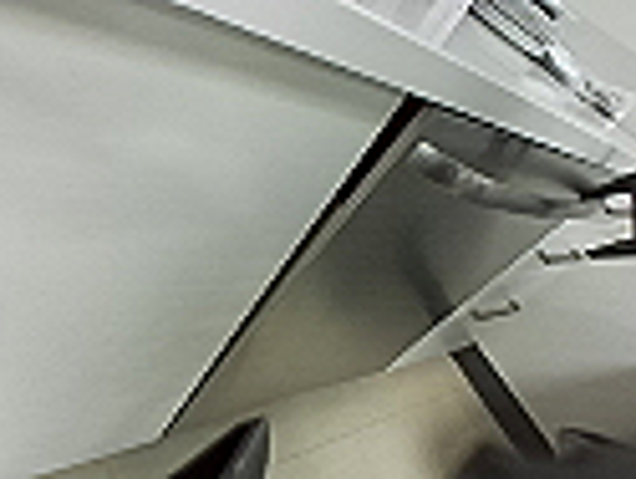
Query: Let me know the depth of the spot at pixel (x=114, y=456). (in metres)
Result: ~0.87 meters
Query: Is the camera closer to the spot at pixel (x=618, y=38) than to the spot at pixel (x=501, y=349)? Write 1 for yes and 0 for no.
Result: 1
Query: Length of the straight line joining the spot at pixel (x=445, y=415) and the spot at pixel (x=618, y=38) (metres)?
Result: ~1.21 meters
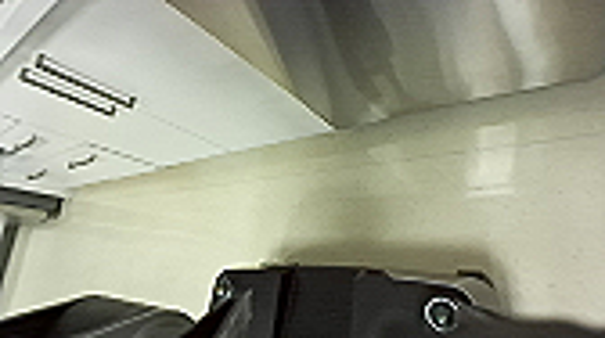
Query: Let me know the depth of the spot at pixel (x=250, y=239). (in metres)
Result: ~1.24 meters
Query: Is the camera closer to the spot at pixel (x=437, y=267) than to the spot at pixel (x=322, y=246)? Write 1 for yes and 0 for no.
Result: 1
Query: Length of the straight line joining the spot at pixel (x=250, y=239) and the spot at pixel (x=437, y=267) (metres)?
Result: ~0.68 meters
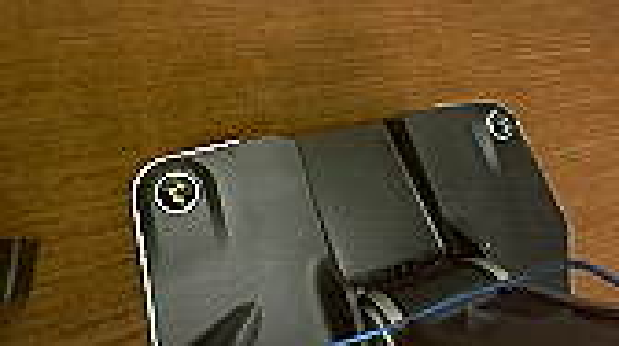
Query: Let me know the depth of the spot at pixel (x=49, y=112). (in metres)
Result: ~0.69 meters
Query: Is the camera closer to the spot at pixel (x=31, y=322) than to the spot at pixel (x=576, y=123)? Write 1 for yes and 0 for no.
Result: 1
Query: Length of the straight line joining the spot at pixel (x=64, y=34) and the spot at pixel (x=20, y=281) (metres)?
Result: ~0.49 meters
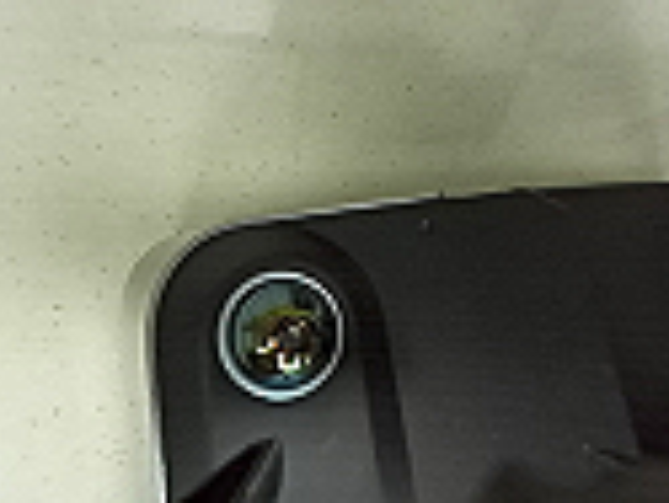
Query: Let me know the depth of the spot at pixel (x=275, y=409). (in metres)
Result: ~0.20 meters
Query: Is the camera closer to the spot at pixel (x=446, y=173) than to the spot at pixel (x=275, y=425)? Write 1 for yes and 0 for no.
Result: 0
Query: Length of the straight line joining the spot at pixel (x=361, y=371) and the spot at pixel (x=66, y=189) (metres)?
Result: ~0.38 meters
